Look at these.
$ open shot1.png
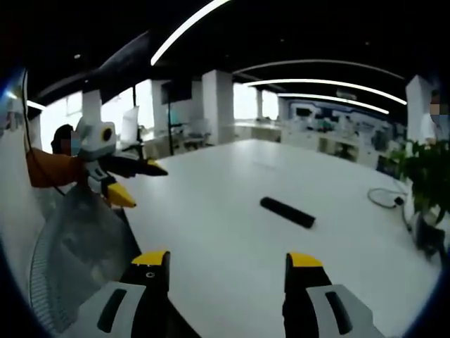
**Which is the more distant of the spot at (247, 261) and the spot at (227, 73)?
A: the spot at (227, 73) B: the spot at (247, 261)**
A

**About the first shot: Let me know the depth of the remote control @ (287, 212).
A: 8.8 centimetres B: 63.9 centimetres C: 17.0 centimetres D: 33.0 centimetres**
D

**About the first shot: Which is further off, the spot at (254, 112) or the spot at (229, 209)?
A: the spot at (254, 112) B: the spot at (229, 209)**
A

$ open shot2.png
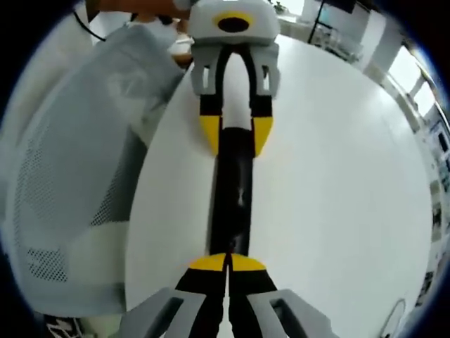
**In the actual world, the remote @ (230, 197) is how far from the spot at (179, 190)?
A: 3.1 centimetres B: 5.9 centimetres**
B

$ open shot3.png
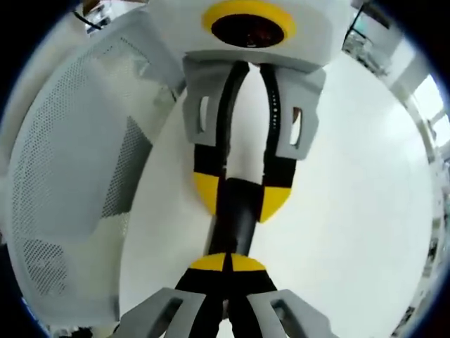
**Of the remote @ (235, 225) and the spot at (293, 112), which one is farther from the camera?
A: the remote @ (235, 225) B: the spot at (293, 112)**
A

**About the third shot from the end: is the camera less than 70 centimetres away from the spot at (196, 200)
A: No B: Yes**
B

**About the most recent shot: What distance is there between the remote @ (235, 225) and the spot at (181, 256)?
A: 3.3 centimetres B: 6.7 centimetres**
B

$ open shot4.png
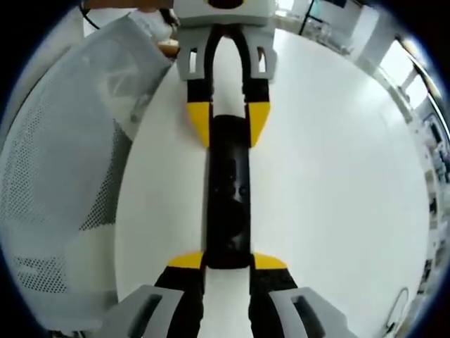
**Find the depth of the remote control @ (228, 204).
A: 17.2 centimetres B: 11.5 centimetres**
B

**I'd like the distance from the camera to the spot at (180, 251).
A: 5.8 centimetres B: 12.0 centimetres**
B

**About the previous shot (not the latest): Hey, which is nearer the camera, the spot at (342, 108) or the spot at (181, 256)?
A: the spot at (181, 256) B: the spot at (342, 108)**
A

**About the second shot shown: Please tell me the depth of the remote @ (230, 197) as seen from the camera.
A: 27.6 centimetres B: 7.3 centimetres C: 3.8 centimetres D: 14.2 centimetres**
D

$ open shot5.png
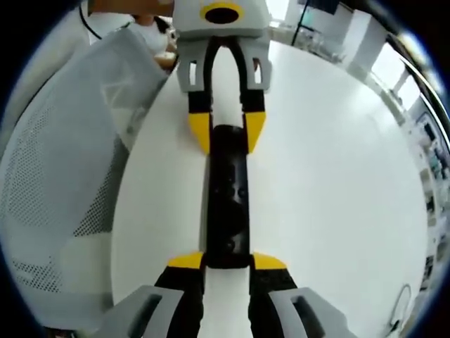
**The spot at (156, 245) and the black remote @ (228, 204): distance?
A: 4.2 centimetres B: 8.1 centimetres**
B

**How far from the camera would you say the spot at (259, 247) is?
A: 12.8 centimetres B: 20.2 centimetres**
A

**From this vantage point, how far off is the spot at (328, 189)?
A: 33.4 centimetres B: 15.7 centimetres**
B

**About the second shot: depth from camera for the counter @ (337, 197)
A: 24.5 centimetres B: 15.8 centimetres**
B

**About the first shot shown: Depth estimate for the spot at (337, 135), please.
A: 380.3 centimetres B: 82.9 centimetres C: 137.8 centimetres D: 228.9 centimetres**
D

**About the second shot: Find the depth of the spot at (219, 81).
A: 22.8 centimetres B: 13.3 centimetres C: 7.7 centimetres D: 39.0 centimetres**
B

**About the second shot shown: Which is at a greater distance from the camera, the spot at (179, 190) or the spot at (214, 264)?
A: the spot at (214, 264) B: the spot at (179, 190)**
B

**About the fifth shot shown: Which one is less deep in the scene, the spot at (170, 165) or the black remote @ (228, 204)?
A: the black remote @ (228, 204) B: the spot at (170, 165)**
A

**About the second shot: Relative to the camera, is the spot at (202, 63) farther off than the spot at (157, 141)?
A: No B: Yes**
A

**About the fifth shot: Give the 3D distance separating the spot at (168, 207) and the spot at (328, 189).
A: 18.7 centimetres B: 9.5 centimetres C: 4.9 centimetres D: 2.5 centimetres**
A

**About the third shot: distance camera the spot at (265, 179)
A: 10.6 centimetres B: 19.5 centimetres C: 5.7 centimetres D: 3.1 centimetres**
A

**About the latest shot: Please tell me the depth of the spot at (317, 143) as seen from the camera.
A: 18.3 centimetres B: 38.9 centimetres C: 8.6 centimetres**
A

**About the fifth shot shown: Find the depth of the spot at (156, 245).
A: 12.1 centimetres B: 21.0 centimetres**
A

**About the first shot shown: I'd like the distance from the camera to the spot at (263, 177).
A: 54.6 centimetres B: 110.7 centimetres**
A

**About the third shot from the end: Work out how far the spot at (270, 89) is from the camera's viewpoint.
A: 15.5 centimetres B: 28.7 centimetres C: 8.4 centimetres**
C

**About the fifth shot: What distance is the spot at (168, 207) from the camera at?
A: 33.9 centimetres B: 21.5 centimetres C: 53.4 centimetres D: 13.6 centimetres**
D

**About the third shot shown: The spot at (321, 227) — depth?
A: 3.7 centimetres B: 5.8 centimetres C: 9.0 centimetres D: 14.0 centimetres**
D

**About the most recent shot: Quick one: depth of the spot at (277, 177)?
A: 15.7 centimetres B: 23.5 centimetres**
A

